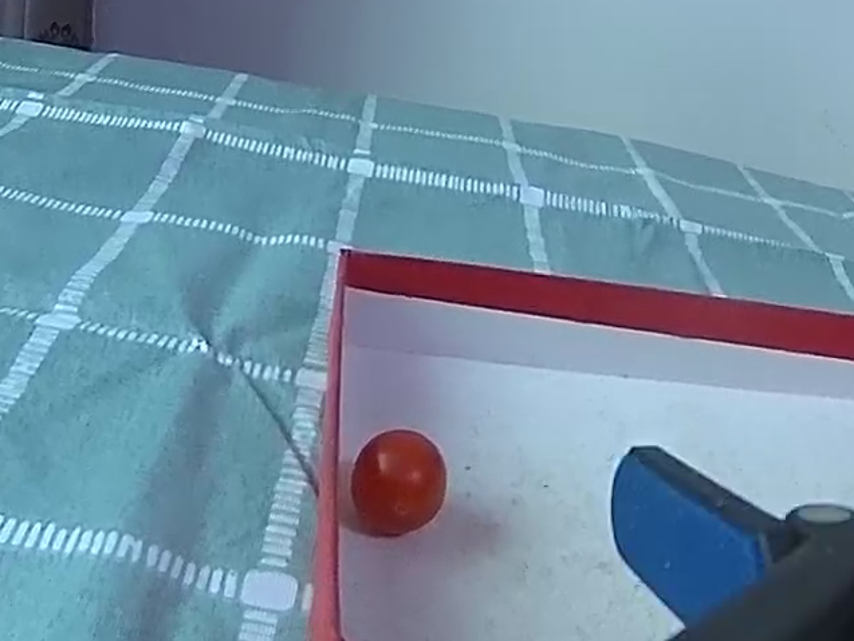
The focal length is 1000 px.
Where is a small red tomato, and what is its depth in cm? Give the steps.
Pixel: (398, 478)
Opposite edges: (398, 429), (398, 535)
Size in pixels = 535 - 429 = 106 px
True size ≈ 2.8 cm
Distance from the camera = focal length * true size / size in pixels = 1000 * 2.8 / 106 = 26.4 cm
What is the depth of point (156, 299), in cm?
35.5
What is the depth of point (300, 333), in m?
0.35
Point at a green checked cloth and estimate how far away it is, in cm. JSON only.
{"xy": [34, 260], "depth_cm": 37.0}
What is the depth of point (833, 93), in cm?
104.1
